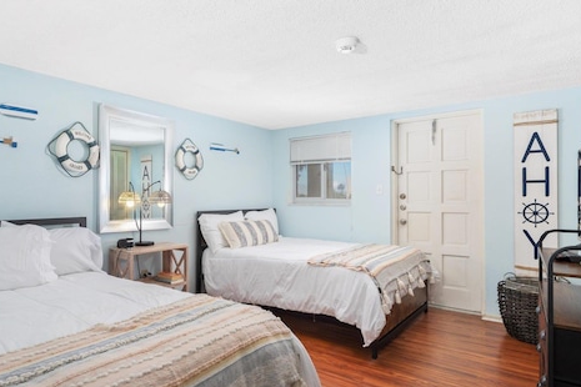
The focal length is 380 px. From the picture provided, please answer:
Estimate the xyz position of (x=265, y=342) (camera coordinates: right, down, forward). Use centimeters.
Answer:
(-12, 66, 168)

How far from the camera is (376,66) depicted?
295 centimetres

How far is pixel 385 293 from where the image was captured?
309cm

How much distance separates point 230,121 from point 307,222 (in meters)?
1.75

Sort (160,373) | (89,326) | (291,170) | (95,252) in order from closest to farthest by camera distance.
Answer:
(160,373), (89,326), (95,252), (291,170)

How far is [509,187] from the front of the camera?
399 cm

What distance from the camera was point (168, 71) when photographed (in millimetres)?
2946

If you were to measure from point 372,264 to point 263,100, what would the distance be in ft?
6.38

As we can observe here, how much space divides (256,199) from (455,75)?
2984 mm

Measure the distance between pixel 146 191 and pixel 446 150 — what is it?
332 centimetres

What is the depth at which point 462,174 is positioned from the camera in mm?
4300

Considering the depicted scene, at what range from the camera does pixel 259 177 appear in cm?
538

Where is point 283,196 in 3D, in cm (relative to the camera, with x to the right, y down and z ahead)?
(-13, 4, 551)

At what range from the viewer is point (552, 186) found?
3.81 m

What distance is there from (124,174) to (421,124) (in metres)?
3.36

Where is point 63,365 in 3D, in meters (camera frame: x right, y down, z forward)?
(-0.78, 0.59, 1.23)

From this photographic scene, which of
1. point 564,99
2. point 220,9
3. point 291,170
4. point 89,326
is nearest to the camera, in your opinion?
point 89,326

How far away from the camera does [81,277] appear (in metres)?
2.56

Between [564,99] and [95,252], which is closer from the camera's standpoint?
[95,252]

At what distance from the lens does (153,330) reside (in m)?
1.57

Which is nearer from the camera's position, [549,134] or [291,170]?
[549,134]

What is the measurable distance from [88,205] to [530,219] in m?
4.19

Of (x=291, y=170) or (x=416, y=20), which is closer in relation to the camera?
(x=416, y=20)
